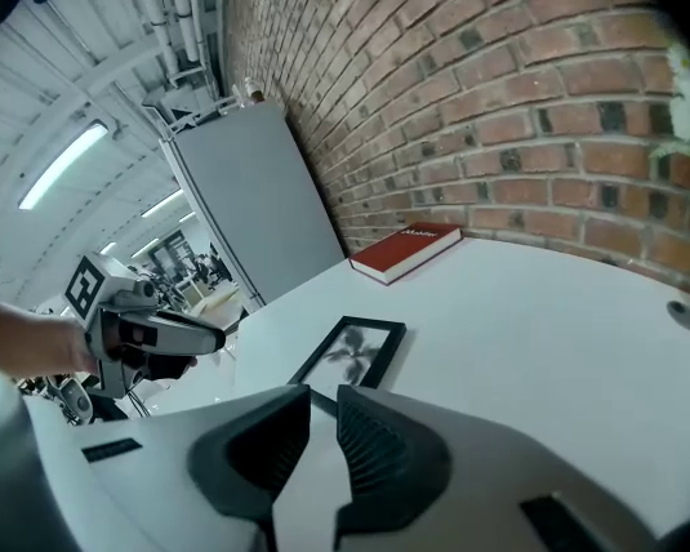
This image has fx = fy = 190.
Question: what is distance between the spot at (325, 378) and the spot at (347, 267)
[inches]
Answer: 14.7 inches

Question: I need to know: is the spot at (259, 194) over 20 inches from the camera? (Y/N)
Answer: Y

Question: Which is closest to the camera between the spot at (213, 168) and the spot at (384, 272)?
Answer: The spot at (384, 272)

Question: Report the depth value at the spot at (295, 302). [inches]
Answer: 19.4 inches

Question: Of the spot at (325, 378) and the spot at (462, 235), which is a longer way from the camera?
Answer: The spot at (462, 235)

Question: I need the actual distance from the spot at (384, 272) to the spot at (213, 168), not the on-screen one. [inches]
Answer: 32.9 inches

Question: Guess how far the spot at (347, 267) is from the lens. [inches]
Answer: 22.4 inches

